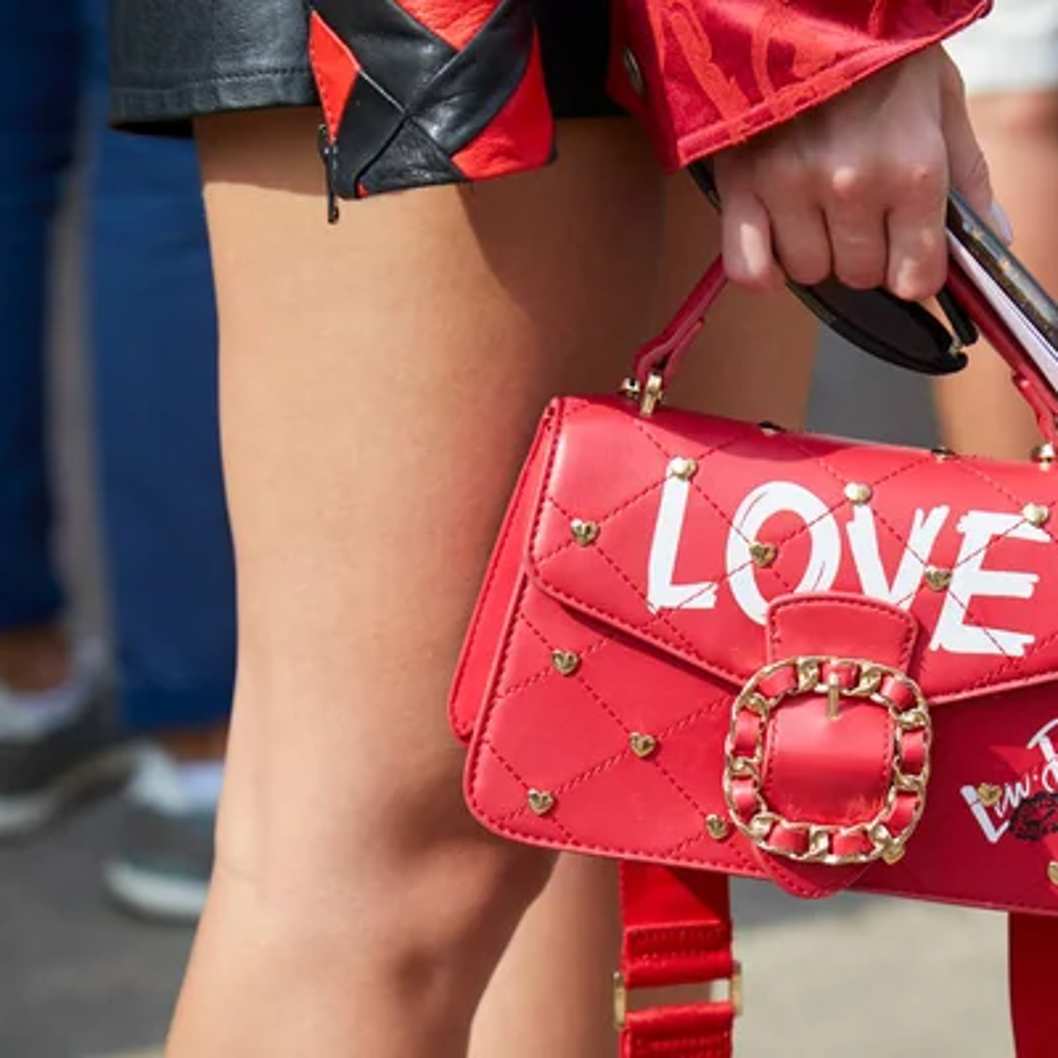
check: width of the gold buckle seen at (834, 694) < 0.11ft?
No.
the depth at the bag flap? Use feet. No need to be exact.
4ft.
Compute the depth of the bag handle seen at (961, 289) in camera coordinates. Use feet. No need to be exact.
4ft.
